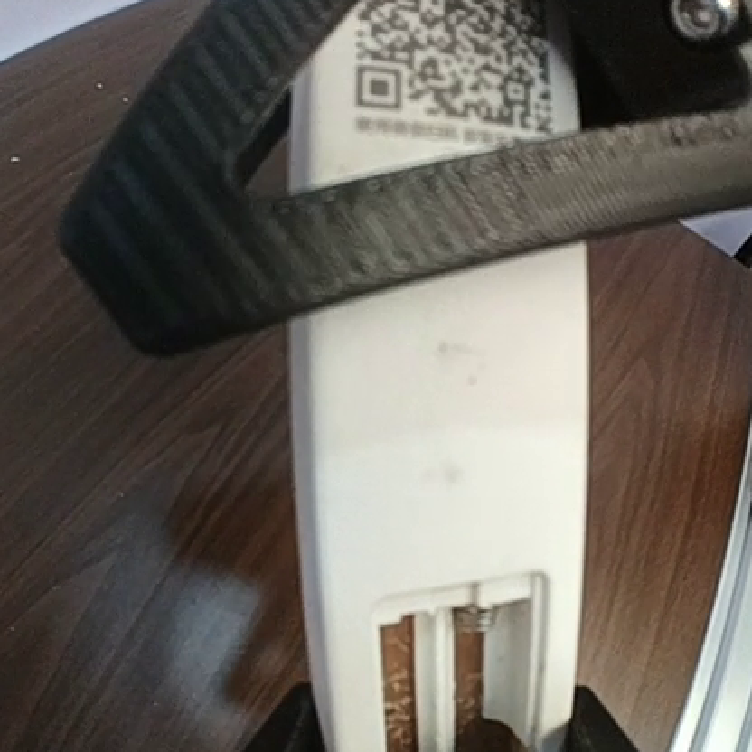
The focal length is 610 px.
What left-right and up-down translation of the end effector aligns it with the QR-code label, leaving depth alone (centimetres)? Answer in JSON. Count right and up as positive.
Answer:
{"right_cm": 0.1, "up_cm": 10.0}
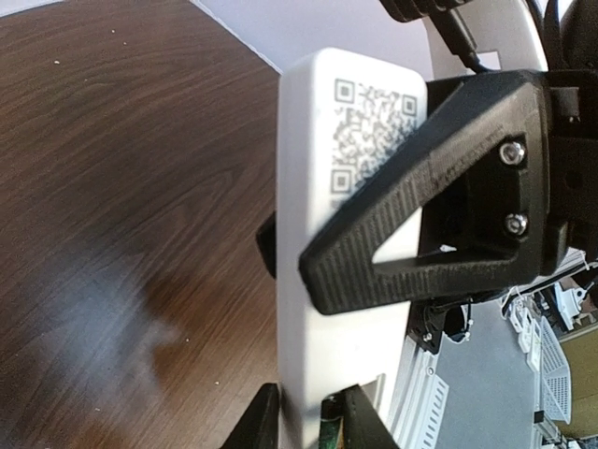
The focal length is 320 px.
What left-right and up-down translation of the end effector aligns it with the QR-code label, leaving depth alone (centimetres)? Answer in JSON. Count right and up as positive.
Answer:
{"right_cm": 1.4, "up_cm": 8.3}
